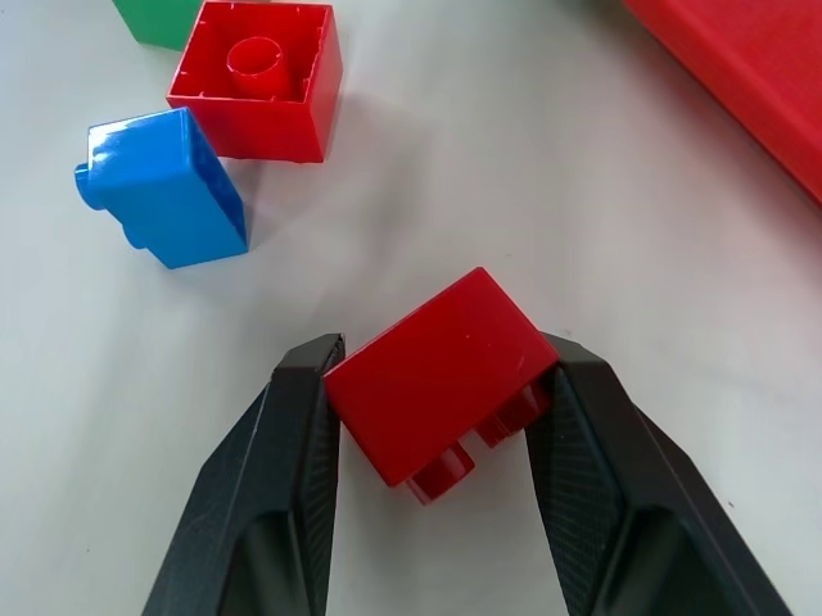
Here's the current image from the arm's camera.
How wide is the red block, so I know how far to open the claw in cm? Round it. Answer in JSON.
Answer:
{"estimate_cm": 3}
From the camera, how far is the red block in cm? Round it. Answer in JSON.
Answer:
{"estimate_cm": 8}
